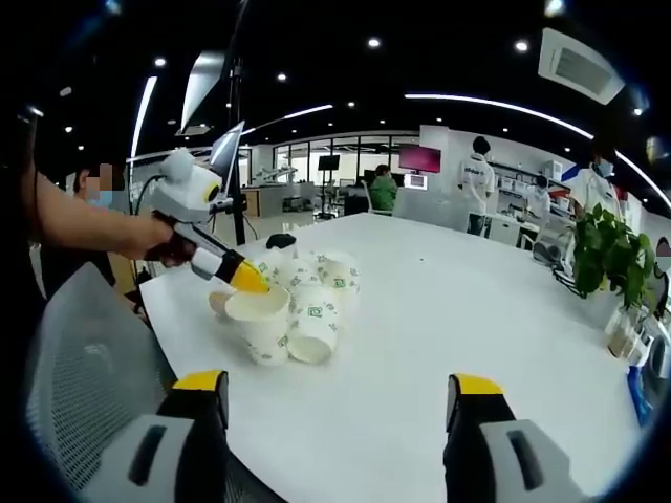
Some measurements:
what depth is the spot at pixel (260, 155) at
5.01 metres

Find the distance between the spot at pixel (322, 174) and the camera.
4.64 metres

Range to the spot at pixel (337, 183)?
5.11 metres

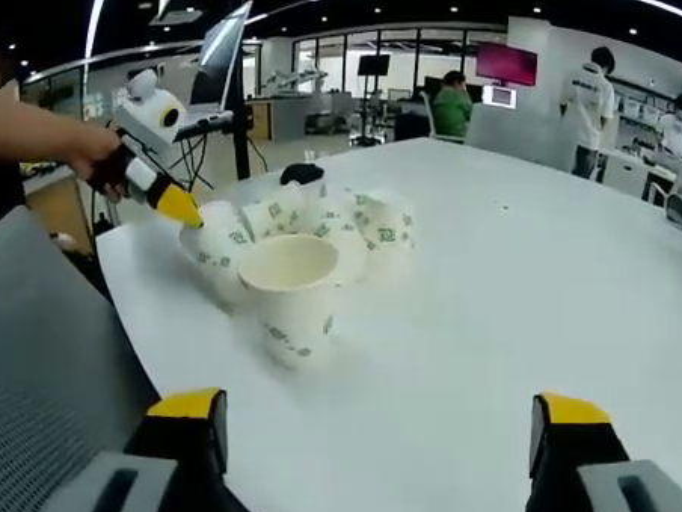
what depth is the spot at pixel (308, 443) at
0.19 metres

Find the distance between the spot at pixel (397, 169) and the camera.
0.76 metres

Range to the spot at pixel (334, 494)?
0.15 metres

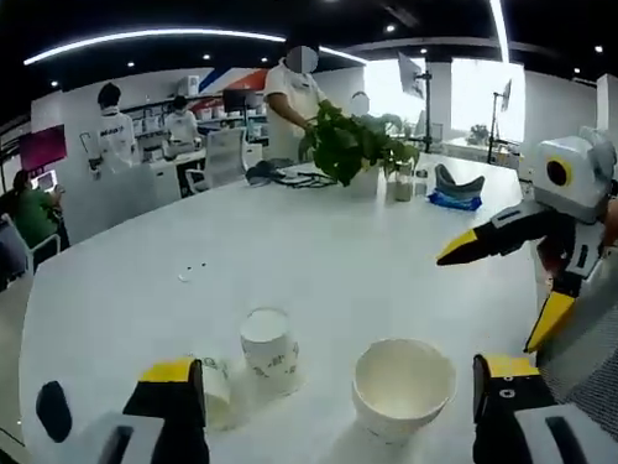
what depth is the spot at pixel (501, 381) at
0.07 metres

Find the distance between the spot at pixel (415, 113) and the camera.
4.78 metres

Range to the spot at pixel (417, 64)?
1.87 metres

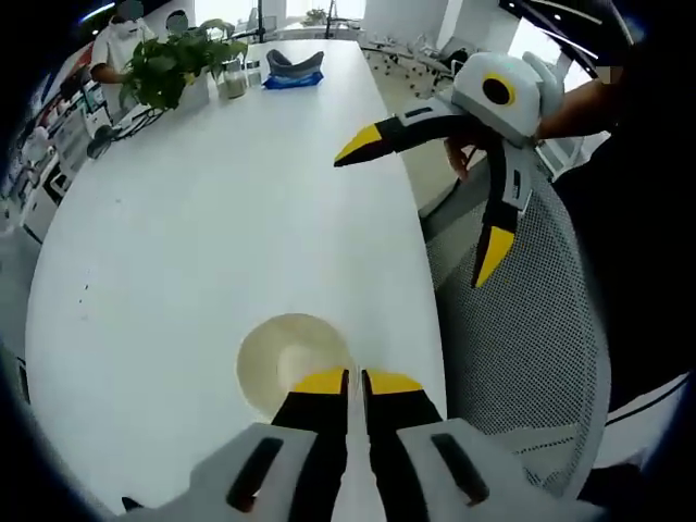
what depth is the spot at pixel (430, 363) at
0.23 metres

Find the distance between the spot at pixel (156, 276) and the camera.
0.24 metres

Range to the spot at pixel (246, 81)?
0.49 metres

